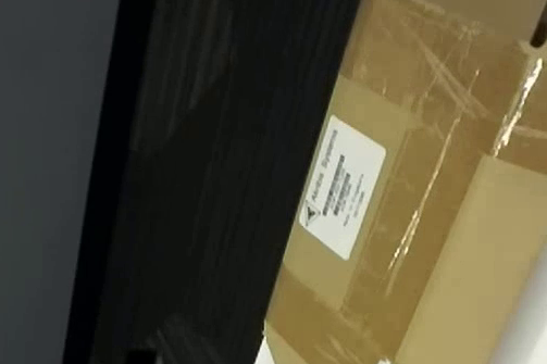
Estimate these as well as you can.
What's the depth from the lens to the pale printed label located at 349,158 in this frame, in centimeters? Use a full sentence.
The distance from the camera to the pale printed label located at 349,158 is 46.7 cm.

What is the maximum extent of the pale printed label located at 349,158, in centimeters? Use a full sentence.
The actual length of the pale printed label located at 349,158 is close to 7.1 cm.

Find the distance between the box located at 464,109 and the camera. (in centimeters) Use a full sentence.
The box located at 464,109 lies at roughly 39.6 cm from the camera.

